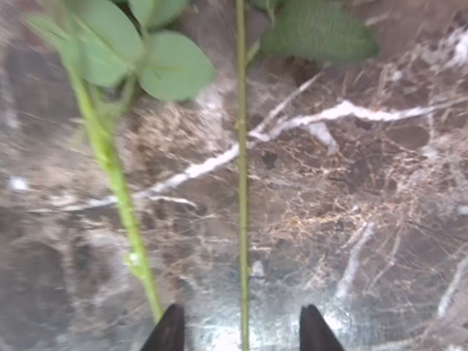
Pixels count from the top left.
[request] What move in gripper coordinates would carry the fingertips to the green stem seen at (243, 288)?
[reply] right: 0.2 cm, then down: 4.9 cm, then forward: 5.4 cm
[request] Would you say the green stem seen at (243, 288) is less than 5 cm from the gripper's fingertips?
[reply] no
